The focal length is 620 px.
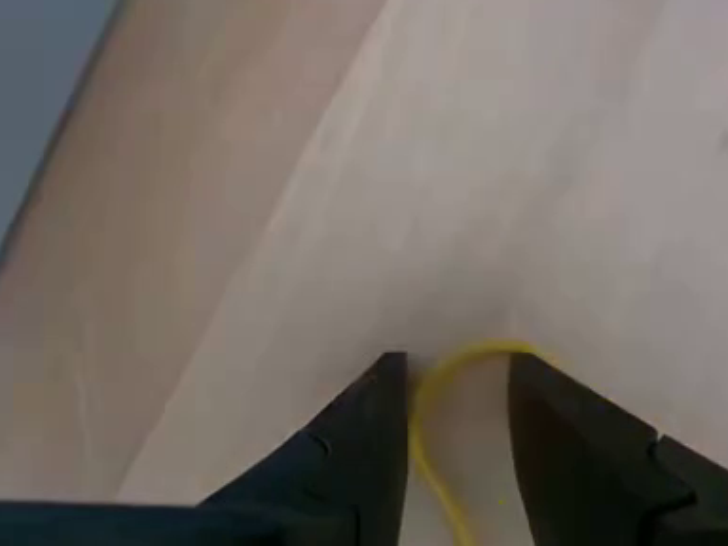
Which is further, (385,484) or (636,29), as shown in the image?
(636,29)

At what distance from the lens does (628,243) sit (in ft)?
0.338

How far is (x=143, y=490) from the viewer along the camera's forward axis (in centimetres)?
10.7

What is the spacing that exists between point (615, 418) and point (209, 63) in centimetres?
9.2

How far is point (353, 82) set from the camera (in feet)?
0.365

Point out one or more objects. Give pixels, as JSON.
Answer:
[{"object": "yellow rubber band", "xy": [446, 425]}]

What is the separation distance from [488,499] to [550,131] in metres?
0.064

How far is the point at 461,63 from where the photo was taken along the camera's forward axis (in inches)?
4.32

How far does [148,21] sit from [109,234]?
4.1 centimetres

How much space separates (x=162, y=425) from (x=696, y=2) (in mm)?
120

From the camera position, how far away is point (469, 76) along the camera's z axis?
109mm

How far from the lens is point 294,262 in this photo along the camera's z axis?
0.109 meters

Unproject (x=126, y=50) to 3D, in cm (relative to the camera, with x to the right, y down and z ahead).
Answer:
(-4.5, -4.2, 11.7)

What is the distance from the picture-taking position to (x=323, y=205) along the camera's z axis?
4.30 inches

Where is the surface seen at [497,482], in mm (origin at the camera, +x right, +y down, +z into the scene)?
(22, 35, 101)

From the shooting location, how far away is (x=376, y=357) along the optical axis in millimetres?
105

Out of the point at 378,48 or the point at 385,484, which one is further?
the point at 378,48

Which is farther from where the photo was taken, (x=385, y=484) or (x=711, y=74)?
(x=711, y=74)
